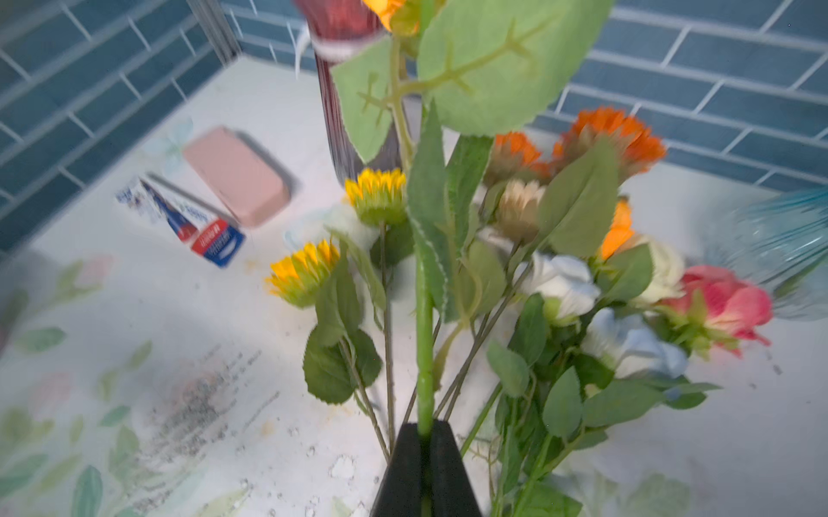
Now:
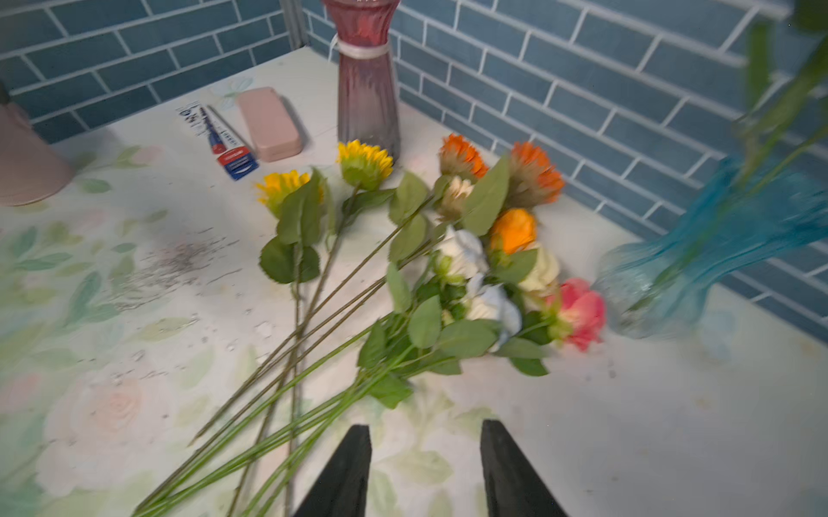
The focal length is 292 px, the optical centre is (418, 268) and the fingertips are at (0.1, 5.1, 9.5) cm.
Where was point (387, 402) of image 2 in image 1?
out of view
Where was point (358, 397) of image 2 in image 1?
out of view
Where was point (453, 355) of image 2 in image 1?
[601, 425]
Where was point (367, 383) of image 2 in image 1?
[515, 508]
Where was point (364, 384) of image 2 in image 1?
[512, 512]
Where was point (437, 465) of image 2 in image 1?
out of view
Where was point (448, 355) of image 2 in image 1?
[593, 427]
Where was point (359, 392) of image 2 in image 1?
out of view
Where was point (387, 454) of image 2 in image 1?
out of view
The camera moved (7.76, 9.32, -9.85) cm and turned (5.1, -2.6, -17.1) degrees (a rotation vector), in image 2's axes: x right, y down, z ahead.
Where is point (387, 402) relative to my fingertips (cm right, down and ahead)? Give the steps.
In image 1: out of view, so can't triangulate
Estimated depth ≈ 29.3 cm
Right of the camera ≈ -3.1 cm
Down from the camera ≈ 12.6 cm
From the fingertips = (right, down, depth) - fingertips = (-3.1, 12.6, 29.3) - (0.1, 5.1, 9.5) = (-3.2, 7.5, 19.8) cm
Between the fingers? no
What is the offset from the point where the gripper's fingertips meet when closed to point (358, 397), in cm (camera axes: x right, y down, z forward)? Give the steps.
In image 1: out of view, so can't triangulate
Estimated depth ≈ 29.9 cm
Right of the camera ≈ -6.2 cm
Down from the camera ≈ 12.3 cm
From the fingertips = (right, down, depth) - fingertips = (-6.2, 12.3, 29.9) - (0.1, 5.1, 9.5) = (-6.3, 7.2, 20.4) cm
Between the fingers? no
